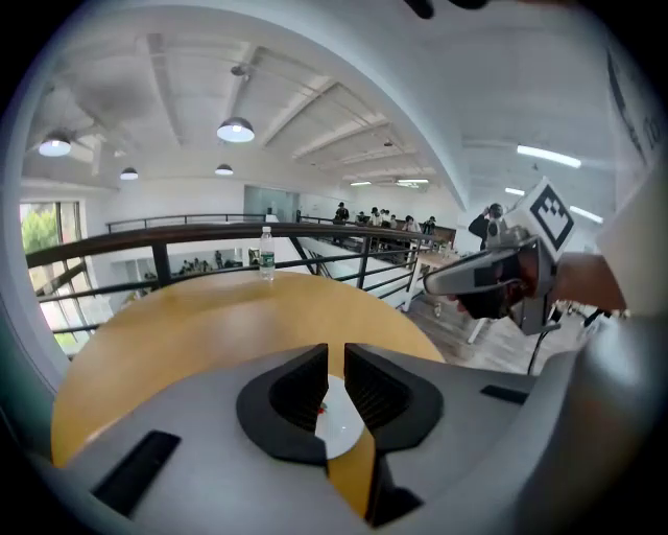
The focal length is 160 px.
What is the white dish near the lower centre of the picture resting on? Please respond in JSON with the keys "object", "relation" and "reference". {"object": "white dish", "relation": "on", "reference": "round wooden table"}
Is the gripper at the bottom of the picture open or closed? Slightly open
Is it more than 13 feet from the camera to the spot at pixel x=433, y=300? Answer yes or no. No.
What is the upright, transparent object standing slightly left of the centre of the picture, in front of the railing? A plastic water bottle
What's the camera depth reading for the round yellow tabletop at x=197, y=334? (Unit: feet) Digits only. 1.0
